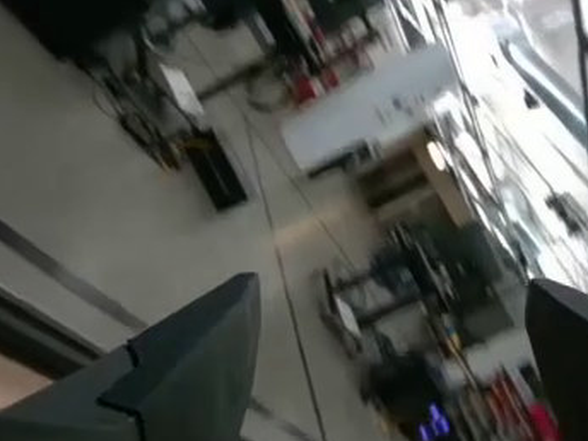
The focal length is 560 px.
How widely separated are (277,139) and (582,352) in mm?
3749

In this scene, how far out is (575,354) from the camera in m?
0.085

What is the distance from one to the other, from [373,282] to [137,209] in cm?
196.8

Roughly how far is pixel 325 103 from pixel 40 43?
1.908 meters

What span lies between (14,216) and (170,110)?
1.215 metres

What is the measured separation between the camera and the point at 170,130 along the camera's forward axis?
2.604 m

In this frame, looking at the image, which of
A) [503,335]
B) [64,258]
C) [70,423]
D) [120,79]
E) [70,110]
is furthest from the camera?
[503,335]

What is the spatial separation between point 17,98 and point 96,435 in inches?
76.94

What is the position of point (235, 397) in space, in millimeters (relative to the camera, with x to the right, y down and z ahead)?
(-9, 29, 92)

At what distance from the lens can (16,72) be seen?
1.825 metres

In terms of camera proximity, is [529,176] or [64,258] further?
[529,176]

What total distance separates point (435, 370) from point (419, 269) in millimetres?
652

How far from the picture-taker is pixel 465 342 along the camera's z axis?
3.727 metres

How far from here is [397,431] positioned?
355.6 cm

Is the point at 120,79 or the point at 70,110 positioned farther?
the point at 120,79

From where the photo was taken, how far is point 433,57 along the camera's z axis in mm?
3459

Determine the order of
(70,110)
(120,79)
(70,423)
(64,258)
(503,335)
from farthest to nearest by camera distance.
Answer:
1. (503,335)
2. (120,79)
3. (70,110)
4. (64,258)
5. (70,423)

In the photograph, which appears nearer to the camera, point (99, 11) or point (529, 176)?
point (99, 11)

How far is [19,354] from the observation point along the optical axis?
0.910 feet

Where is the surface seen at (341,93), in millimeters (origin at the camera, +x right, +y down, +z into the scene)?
(312, -829, 3570)

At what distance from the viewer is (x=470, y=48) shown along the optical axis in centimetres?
377.2

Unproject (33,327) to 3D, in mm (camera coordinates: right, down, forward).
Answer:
(-126, 52, 283)

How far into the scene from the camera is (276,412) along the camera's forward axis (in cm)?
232.8
